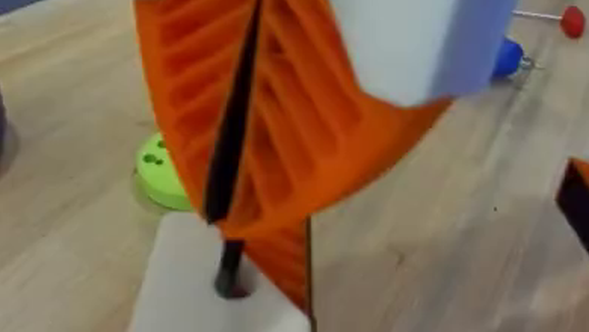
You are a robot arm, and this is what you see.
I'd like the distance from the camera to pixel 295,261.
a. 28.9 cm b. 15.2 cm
b
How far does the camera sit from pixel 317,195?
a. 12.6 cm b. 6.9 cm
a
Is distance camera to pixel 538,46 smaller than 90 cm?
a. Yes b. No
a
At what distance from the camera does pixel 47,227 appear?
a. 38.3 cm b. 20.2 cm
a
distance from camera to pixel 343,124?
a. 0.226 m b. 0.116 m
b
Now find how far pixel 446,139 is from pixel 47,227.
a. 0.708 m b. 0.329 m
b
